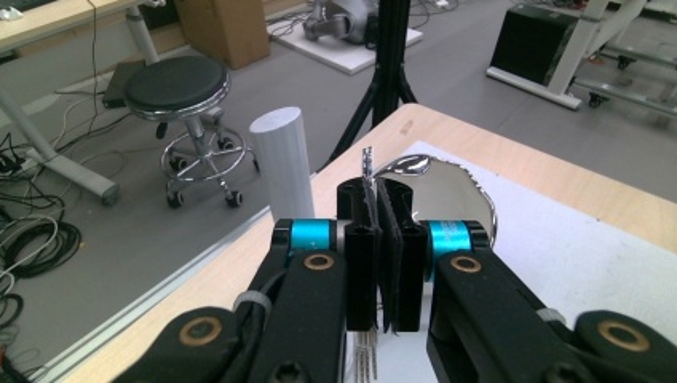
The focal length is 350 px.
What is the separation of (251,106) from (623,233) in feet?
5.413

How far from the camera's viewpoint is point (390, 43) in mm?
1199

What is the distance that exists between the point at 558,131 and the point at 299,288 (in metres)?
1.890

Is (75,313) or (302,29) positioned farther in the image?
(302,29)

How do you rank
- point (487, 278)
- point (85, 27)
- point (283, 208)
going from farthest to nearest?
1. point (85, 27)
2. point (283, 208)
3. point (487, 278)

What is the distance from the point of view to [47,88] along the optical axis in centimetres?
133.2

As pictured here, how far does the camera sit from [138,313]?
101.5 cm

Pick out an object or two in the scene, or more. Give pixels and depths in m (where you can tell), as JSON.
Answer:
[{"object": "thin metal fork", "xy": [368, 171]}, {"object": "post", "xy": [285, 171], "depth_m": 0.137}, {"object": "bowl", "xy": [455, 195], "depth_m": 0.353}, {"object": "tines", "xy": [366, 363]}]

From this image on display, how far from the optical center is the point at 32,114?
5.734ft

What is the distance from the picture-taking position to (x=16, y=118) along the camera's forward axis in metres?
1.247

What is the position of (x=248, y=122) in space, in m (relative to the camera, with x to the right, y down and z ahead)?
(-0.440, -0.338, 1.685)

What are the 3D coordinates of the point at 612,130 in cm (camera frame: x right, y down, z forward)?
(129.2, -29.0, 162.2)

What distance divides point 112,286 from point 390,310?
1.259 m

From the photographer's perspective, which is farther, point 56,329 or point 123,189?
point 123,189

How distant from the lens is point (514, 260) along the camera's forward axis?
15.12 inches

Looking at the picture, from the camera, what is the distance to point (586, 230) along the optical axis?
1.351ft

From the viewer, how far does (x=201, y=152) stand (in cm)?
129.3

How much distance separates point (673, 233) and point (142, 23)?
6.027 feet
